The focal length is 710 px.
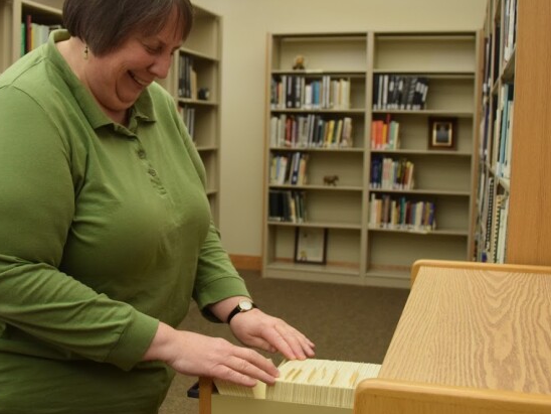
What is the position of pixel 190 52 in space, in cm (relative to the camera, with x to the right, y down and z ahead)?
(-65, -118, 535)

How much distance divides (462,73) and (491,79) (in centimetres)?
195

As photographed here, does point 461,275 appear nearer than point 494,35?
Yes

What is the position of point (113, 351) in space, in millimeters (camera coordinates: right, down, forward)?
(-220, 194, 942)

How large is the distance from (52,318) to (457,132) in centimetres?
512

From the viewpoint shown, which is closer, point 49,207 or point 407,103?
point 49,207

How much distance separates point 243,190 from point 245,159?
276 mm

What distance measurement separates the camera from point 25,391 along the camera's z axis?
994mm

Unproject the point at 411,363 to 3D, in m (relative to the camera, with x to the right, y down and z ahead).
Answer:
(0.17, 0.20, 0.90)

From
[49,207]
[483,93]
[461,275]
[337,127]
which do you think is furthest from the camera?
[337,127]

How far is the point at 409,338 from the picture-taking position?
3.36 feet

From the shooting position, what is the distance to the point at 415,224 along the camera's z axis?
18.6 ft

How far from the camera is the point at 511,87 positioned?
2497mm

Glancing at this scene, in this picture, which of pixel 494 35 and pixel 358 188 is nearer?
pixel 494 35

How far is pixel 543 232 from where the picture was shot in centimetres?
166

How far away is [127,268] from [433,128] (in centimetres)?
490

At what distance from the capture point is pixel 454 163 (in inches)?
227

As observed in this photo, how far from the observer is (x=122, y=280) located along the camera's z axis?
1.04 metres

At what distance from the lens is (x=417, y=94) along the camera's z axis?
5.48 meters

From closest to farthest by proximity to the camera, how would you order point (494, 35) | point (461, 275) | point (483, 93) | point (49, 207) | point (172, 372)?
point (49, 207)
point (172, 372)
point (461, 275)
point (494, 35)
point (483, 93)

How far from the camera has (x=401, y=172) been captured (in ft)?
18.5

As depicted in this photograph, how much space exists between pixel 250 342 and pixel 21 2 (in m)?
2.21

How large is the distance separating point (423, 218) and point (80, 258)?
4.88 meters
